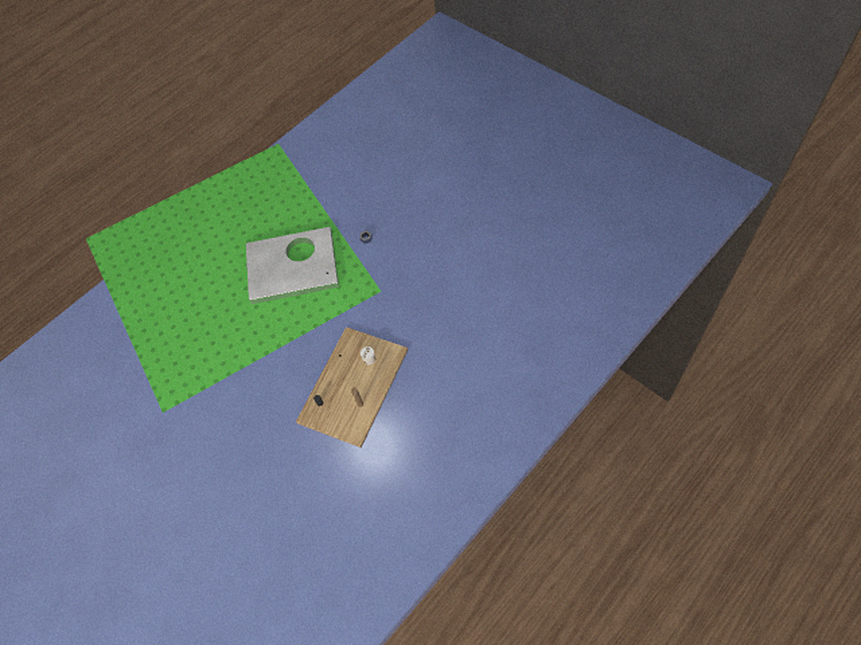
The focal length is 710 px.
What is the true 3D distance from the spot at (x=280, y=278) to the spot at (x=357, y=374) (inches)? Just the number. 9.0
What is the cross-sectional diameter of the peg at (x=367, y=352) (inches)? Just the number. 0.8
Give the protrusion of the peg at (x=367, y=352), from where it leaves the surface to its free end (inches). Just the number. 0.8
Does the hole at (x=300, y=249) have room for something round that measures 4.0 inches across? No
